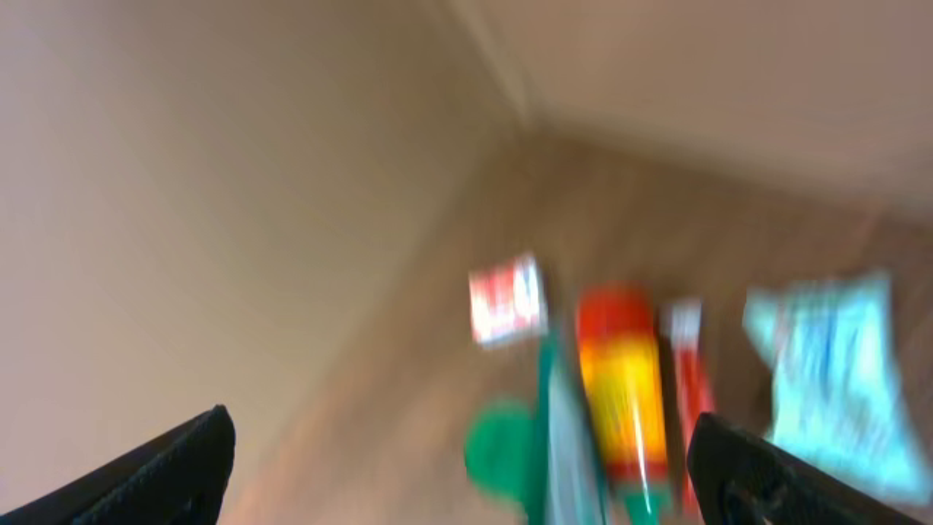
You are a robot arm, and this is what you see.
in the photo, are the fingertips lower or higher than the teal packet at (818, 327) Lower.
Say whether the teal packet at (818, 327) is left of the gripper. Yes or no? No.
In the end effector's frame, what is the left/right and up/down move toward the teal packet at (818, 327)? Right: 23.9 cm, down: 10.0 cm.
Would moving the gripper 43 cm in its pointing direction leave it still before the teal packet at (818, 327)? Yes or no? No.
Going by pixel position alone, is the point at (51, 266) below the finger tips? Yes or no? No.
